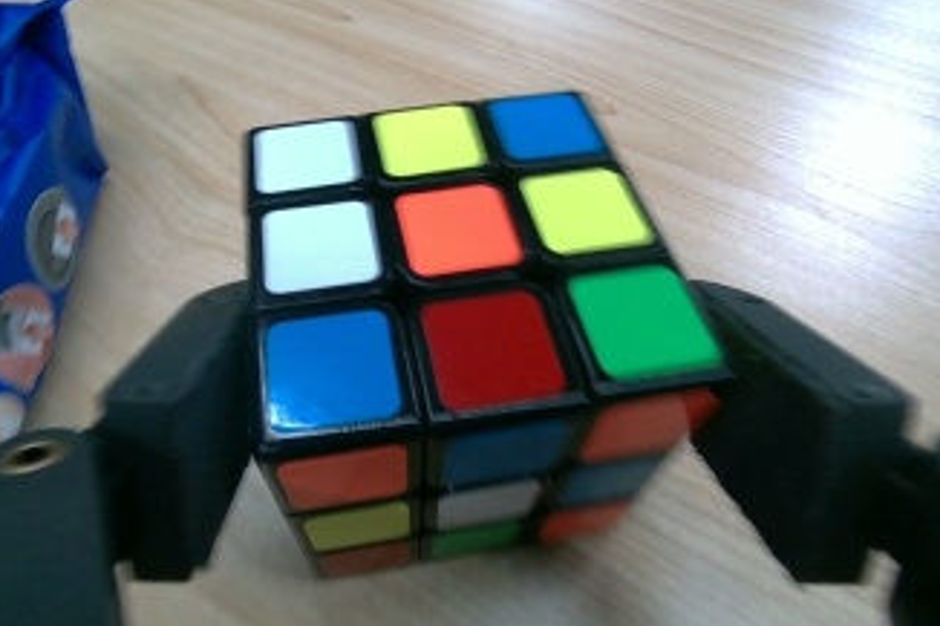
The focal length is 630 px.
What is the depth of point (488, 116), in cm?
9.5
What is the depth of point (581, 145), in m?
0.09
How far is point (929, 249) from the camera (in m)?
0.16
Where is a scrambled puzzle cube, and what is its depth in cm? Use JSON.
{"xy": [459, 232], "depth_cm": 8.1}
